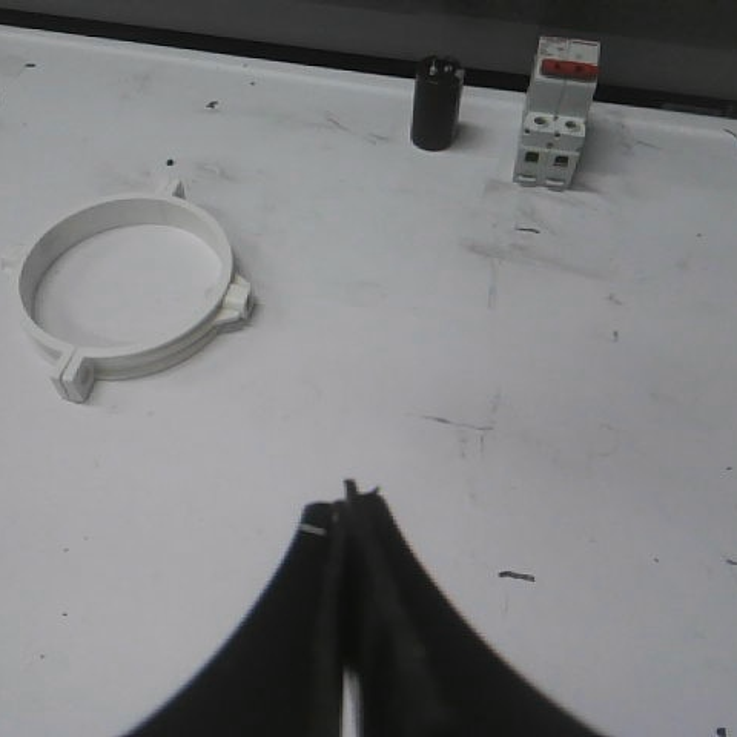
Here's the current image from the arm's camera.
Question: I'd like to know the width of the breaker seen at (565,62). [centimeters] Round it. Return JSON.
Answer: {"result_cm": 4}

